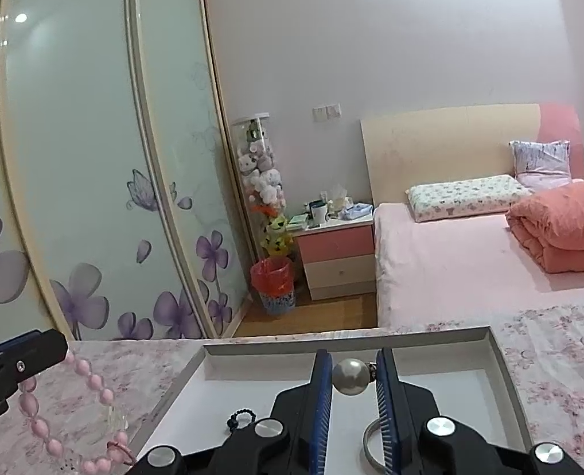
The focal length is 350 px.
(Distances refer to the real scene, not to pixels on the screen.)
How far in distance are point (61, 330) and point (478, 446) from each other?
1135mm

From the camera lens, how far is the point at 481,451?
0.05 meters

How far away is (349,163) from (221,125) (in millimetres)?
893

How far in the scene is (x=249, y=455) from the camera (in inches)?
2.44

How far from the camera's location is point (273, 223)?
223.4 cm

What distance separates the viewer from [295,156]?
90.28 inches

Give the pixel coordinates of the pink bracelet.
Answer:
(67, 432)

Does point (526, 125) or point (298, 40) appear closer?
point (526, 125)

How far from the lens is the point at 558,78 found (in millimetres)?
1695

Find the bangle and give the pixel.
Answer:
(372, 443)

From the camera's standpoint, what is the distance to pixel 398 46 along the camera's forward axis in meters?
1.94

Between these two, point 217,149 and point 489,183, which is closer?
point 489,183

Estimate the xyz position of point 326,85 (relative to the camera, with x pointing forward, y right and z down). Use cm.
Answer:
(211.8, 18.9, -97.4)

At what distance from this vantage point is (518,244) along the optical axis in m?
1.22

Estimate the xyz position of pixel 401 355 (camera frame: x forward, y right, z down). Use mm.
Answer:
(332, 109, 119)

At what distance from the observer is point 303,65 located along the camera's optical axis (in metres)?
2.11

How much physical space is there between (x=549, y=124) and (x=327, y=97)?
1460 millimetres

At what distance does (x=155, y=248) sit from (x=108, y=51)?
0.92 meters

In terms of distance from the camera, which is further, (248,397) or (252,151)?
(252,151)
